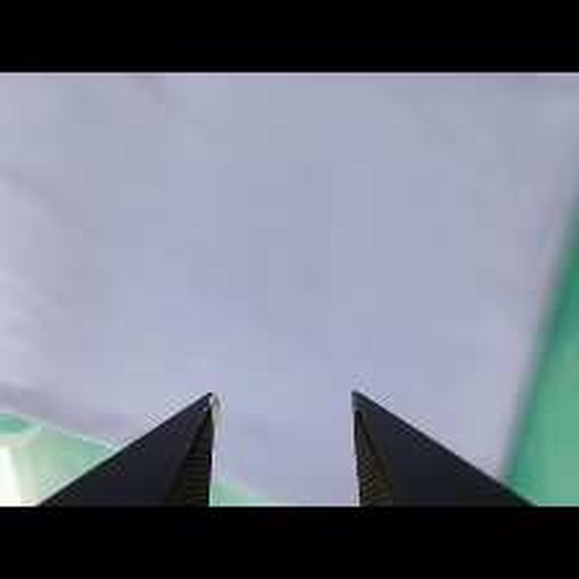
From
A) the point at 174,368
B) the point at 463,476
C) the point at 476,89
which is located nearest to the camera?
the point at 463,476

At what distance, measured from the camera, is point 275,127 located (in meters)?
0.274

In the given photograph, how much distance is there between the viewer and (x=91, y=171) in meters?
0.321

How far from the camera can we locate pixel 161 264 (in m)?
0.323

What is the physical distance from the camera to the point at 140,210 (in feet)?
1.040

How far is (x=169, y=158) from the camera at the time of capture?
0.986ft

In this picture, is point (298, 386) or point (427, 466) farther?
point (298, 386)

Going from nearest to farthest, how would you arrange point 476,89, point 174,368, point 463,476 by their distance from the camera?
point 463,476
point 476,89
point 174,368

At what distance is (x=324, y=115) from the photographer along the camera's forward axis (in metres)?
0.263

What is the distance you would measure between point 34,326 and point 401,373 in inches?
8.99

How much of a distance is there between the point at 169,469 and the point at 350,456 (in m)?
0.211

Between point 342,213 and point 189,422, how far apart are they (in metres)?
0.160

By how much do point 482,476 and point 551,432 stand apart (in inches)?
6.98

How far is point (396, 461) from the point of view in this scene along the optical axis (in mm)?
134

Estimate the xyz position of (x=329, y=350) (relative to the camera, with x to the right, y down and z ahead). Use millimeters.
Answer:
(39, 14, 299)

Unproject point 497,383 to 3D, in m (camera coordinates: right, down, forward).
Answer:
(0.113, 0.028, 0.271)

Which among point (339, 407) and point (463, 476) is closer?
point (463, 476)

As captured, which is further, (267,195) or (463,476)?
(267,195)

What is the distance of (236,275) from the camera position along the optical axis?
30.6cm

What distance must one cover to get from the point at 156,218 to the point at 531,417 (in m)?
0.208

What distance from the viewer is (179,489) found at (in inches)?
5.10

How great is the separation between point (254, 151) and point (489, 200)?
0.354ft

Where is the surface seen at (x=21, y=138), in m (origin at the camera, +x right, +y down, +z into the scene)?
(-0.128, -0.103, 0.332)
